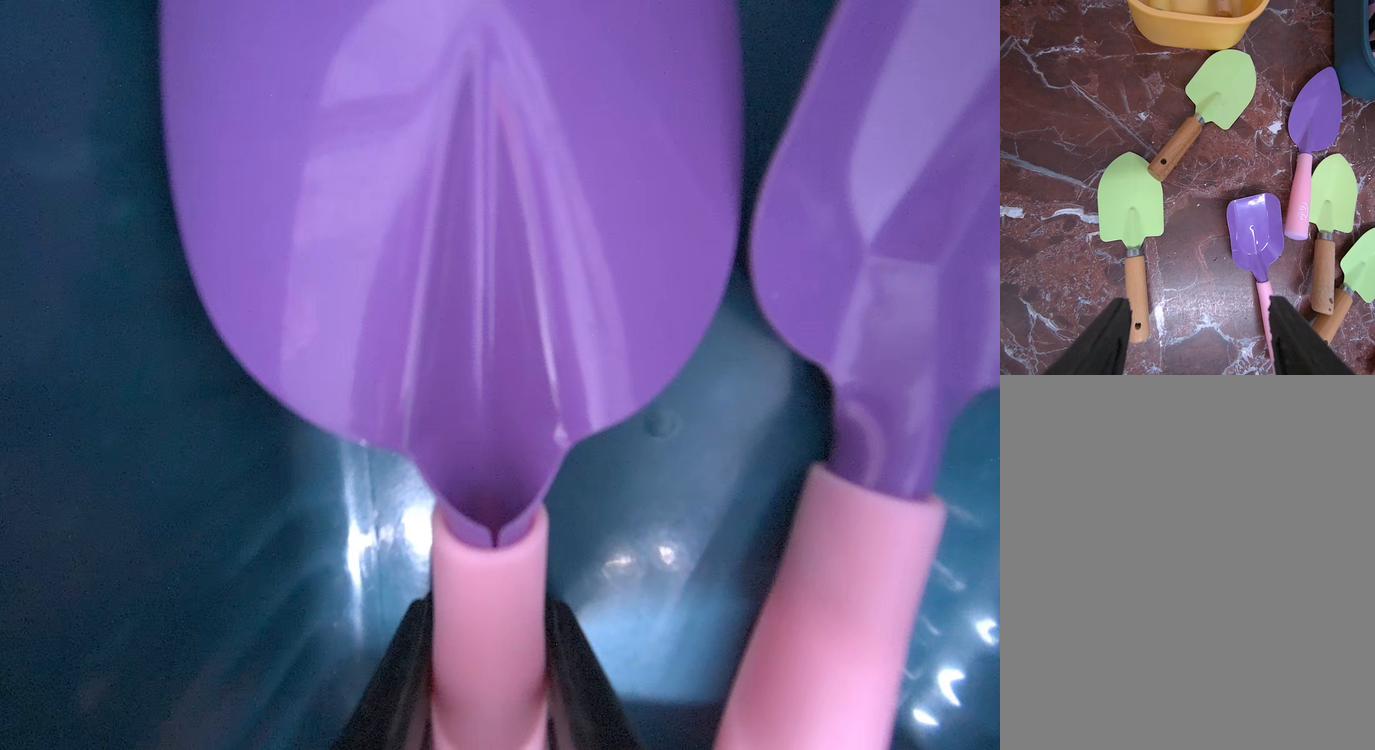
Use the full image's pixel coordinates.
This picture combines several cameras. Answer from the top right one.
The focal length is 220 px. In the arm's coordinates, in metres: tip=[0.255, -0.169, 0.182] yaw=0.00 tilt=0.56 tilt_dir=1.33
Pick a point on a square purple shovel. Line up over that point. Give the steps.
Square purple shovel: pixel (1254, 224)
Going straight down, the gripper lands at: (1177, 240)
Error right in the image ≈ 0.092 m
Error up in the image ≈ 0.018 m
Image right, in the arm's axes = (cos(yaw), sin(yaw)) = (cos(0.00), sin(0.00)) = (1.000, 0.000)
Image up, in the arm's axes = (-sin(yaw), cos(yaw)) = (0.000, 1.000)
Move = error right × image right + error up × image up = 0.092 × (1.000, 0.000) + 0.018 × (0.000, 1.000) = (0.092, 0.018) m
Goal = tip + move = (0.255, -0.169) + (0.092, 0.018) = (0.347, -0.151) m
Length of the move = √(0.092² + 0.018²) = 0.094 m
Already lined up (within 0.02 m)? 0.094 ≥ 0.02, so no
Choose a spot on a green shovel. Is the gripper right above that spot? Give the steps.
Green shovel: pixel (1130, 198)
Going straight down, the gripper lands at: (1177, 240)
Error right in the image ≈ -0.056 m
Error up in the image ≈ 0.048 m
Image right, in the arm's axes = (cos(yaw), sin(yaw)) = (cos(0.00), sin(0.00)) = (1.000, 0.000)
Image up, in the arm's axes = (-sin(yaw), cos(yaw)) = (0.000, 1.000)
Move = error right × image right + error up × image up = -0.056 × (1.000, 0.000) + 0.048 × (0.000, 1.000) = (-0.056, 0.048) m
Goal = tip + move = (0.255, -0.169) + (-0.056, 0.048) = (0.199, -0.121) m
Length of the move = √((-0.056)² + 0.048²) = 0.074 m
Lined up (within 0.02 m)? 0.074 ≥ 0.02, so no
